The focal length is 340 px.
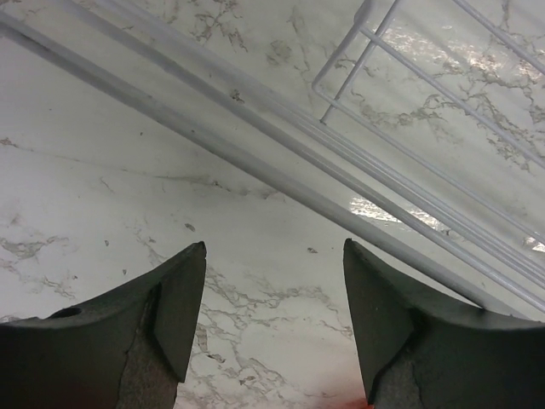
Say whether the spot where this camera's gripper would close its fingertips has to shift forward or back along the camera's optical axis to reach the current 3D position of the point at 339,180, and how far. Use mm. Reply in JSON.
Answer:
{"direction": "forward", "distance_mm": 45}

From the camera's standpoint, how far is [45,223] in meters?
0.217

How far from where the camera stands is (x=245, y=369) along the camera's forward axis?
0.814ft

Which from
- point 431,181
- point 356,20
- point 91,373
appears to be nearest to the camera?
point 91,373

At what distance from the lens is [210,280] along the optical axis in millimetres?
223

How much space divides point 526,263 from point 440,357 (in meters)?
0.191

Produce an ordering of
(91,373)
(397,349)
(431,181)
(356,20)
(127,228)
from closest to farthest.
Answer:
1. (91,373)
2. (397,349)
3. (356,20)
4. (431,181)
5. (127,228)

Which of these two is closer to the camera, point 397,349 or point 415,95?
point 397,349

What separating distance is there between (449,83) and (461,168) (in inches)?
1.87

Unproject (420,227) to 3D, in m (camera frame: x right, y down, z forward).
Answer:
(0.086, 0.013, 0.201)

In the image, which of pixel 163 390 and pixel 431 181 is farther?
pixel 431 181

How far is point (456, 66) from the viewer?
170mm

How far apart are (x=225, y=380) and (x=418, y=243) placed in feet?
0.573

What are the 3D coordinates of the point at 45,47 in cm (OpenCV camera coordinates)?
(-12.7, -8.6, 18.0)

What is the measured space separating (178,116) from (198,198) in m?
0.049

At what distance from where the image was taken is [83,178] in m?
0.205

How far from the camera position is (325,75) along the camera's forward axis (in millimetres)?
176

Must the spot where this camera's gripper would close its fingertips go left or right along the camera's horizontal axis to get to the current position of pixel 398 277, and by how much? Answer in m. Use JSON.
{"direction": "right", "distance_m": 0.038}

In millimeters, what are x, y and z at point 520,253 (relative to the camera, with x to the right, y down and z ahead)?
(149, 29, 202)

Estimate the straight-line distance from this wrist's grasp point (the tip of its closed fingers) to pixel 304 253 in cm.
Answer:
6.6

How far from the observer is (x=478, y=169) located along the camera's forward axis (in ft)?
0.613

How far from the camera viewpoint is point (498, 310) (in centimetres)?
21.8

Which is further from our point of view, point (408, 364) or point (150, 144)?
point (150, 144)

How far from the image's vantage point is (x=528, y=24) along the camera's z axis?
0.162m

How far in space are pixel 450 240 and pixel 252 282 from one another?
12.7 centimetres

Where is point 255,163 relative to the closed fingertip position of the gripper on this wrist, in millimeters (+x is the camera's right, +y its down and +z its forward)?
(-11, -43, 45)

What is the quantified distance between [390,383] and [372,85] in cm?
14.3
